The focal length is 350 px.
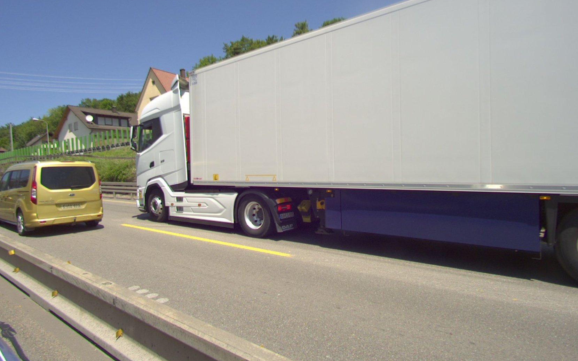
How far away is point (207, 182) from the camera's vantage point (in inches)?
334

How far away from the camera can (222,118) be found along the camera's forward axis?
8688mm

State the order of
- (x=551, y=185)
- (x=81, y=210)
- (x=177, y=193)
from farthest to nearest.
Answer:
(x=177, y=193), (x=81, y=210), (x=551, y=185)

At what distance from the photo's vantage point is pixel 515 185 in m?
4.62

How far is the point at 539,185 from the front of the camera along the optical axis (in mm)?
4478

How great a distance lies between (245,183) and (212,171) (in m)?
1.21

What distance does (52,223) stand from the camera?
22.2ft

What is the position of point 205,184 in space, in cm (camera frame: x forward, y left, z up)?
(855, 208, -10)

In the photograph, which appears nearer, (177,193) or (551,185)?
(551,185)

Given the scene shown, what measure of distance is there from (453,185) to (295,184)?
9.05 feet

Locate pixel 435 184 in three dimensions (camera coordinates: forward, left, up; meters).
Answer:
(5.24, -2.14, -0.06)

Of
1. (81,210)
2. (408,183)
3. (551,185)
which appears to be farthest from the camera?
(81,210)

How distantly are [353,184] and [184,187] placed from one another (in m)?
4.91

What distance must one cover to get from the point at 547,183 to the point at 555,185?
0.08 m

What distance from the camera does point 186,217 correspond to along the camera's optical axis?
9.04 meters

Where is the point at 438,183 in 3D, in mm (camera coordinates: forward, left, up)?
(5200, -2164, -43)

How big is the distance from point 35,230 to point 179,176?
3.42 metres

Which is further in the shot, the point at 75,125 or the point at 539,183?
the point at 75,125

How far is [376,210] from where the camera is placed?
7828mm

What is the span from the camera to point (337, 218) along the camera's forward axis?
678cm

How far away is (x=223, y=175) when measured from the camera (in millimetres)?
8876

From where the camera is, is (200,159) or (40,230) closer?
(40,230)

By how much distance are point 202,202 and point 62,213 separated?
3.01 metres
